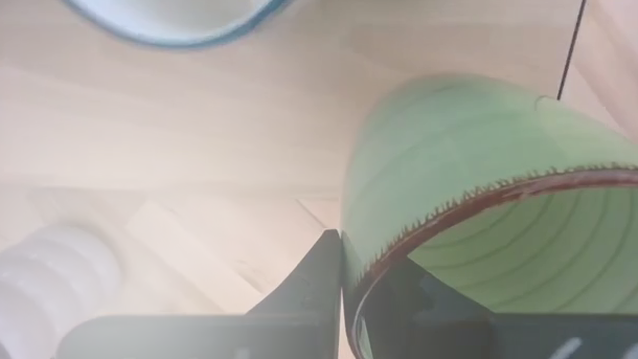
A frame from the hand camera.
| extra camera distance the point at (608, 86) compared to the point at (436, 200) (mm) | 142 |
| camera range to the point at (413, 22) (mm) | 195 |
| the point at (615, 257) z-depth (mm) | 118 |
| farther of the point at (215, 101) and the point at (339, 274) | point at (215, 101) |
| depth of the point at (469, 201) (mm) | 74 |
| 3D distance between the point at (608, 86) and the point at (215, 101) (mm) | 258 |
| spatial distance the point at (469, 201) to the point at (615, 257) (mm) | 88 |
